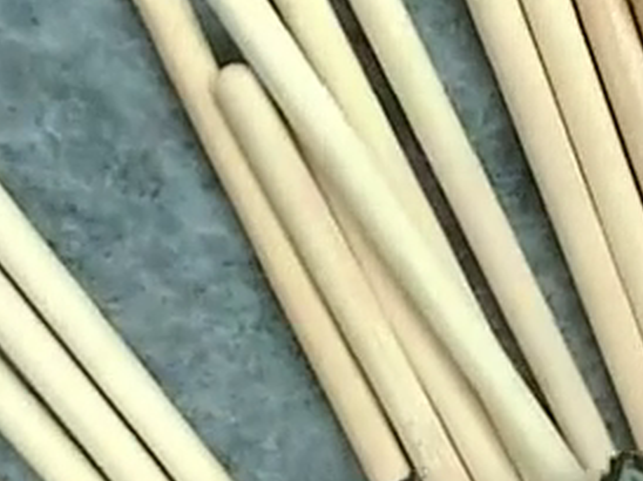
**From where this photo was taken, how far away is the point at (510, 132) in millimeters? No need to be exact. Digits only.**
131

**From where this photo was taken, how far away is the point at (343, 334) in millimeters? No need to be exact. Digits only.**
135

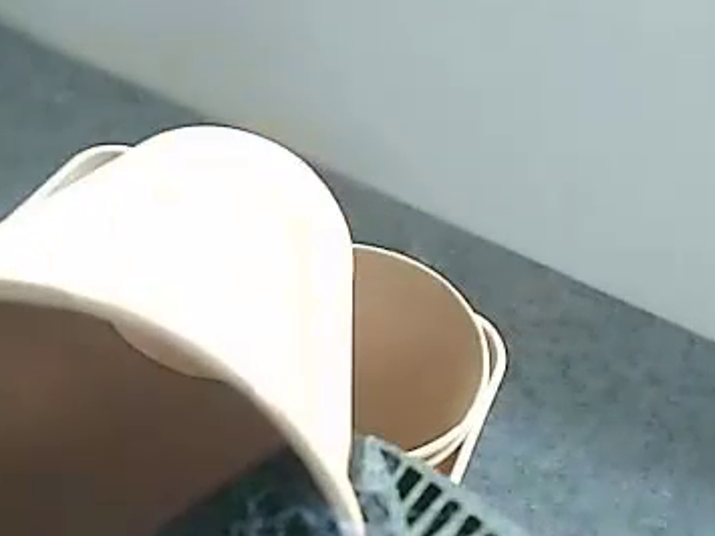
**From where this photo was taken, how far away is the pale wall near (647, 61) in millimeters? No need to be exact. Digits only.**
427

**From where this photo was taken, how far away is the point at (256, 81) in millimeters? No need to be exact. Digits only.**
521

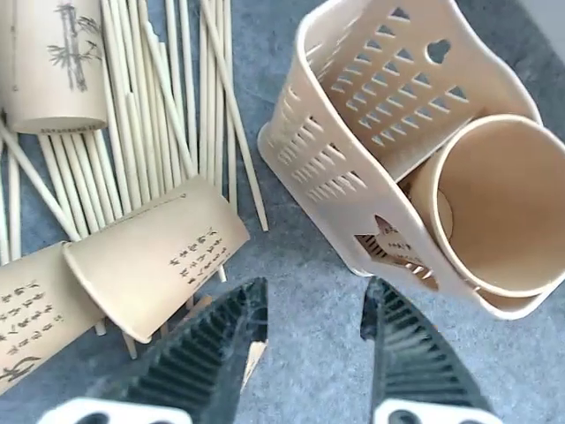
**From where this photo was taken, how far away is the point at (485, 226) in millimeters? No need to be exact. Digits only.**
236

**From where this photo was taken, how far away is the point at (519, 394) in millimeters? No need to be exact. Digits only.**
336

